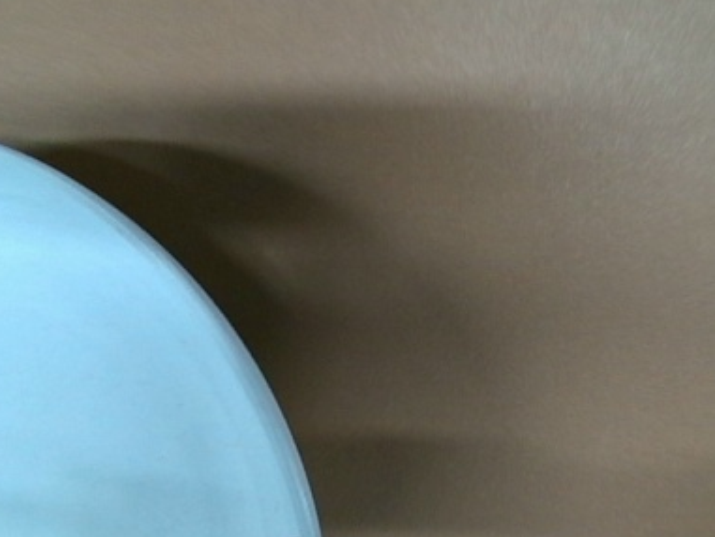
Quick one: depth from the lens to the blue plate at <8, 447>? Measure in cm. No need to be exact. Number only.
20

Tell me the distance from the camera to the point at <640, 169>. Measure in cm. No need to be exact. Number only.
17

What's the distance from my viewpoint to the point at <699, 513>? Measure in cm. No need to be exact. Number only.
19

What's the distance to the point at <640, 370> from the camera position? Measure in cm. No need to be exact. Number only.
18

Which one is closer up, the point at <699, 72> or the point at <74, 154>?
point at <699, 72>

